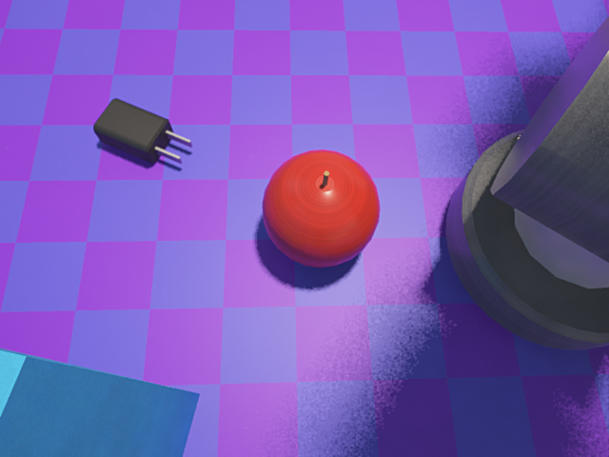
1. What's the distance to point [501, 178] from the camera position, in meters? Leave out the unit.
0.203
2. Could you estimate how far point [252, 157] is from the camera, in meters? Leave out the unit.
0.290
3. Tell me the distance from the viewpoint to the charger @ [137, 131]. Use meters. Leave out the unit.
0.272
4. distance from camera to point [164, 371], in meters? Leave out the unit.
0.240
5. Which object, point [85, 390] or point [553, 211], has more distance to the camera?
point [553, 211]
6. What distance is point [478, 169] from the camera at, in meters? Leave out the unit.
0.253
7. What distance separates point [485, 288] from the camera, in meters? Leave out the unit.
0.238
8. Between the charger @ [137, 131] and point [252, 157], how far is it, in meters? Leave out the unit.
0.070
